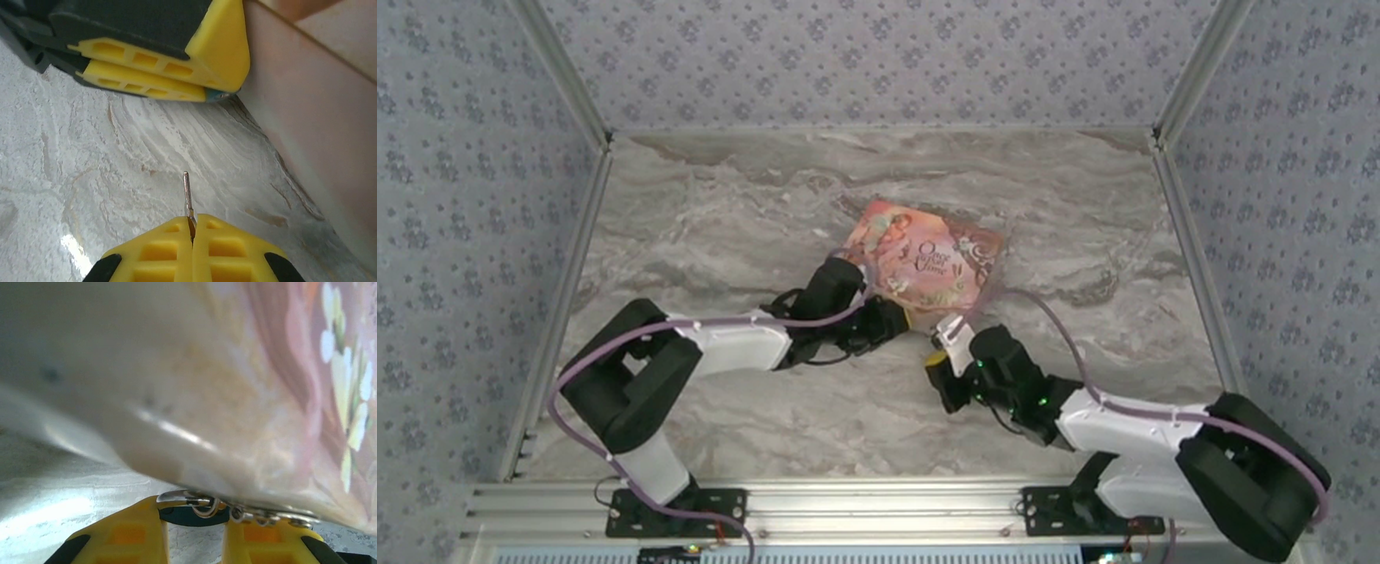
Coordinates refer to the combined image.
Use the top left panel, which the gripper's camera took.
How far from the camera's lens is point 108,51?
2.95 inches

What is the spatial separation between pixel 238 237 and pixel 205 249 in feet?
0.038

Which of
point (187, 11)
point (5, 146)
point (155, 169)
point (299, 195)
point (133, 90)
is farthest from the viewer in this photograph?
point (5, 146)

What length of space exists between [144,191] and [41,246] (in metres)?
0.074

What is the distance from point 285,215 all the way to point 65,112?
0.186 metres

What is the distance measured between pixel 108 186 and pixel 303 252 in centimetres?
12.5

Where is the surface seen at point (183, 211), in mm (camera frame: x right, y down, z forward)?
(-4, 44, 143)

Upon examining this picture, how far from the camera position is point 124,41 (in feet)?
0.213

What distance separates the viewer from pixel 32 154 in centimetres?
18.0

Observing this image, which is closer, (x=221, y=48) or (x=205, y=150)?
(x=221, y=48)

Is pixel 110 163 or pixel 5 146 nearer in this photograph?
pixel 110 163

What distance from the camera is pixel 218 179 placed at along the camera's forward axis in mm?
148

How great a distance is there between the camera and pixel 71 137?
7.15 inches

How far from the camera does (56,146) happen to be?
0.180 meters

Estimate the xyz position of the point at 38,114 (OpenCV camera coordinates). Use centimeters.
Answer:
(-13.1, -2.4, 19.9)

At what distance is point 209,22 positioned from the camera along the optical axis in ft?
0.231

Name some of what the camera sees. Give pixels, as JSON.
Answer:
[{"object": "key", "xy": [187, 197]}]

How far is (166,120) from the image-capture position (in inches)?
6.90
